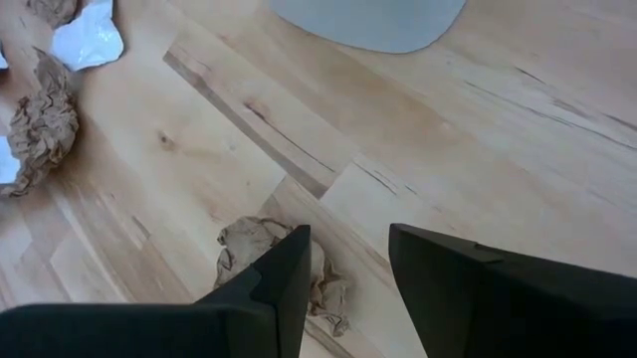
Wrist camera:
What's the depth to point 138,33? 30.0 cm
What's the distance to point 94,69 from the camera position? 31.8 cm
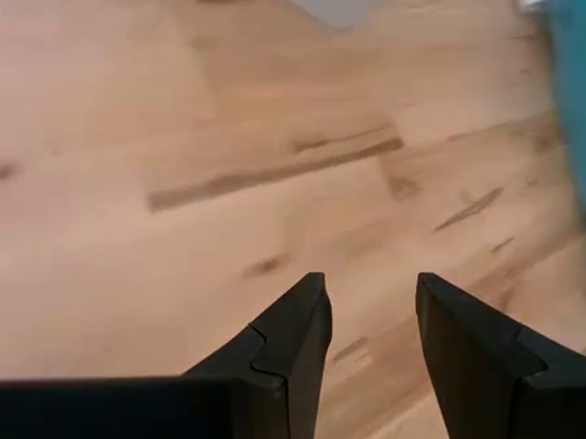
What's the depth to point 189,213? 25.0 cm
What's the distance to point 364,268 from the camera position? 28.7 cm
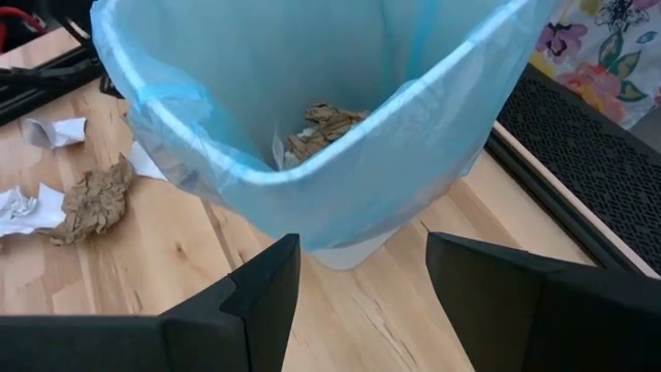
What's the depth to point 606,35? 97.7 cm
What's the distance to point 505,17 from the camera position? 15.2 cm
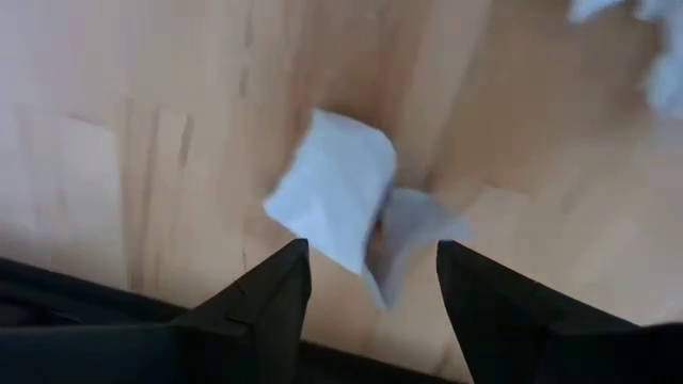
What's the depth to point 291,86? 13.0 cm
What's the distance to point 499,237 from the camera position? 14.7 cm
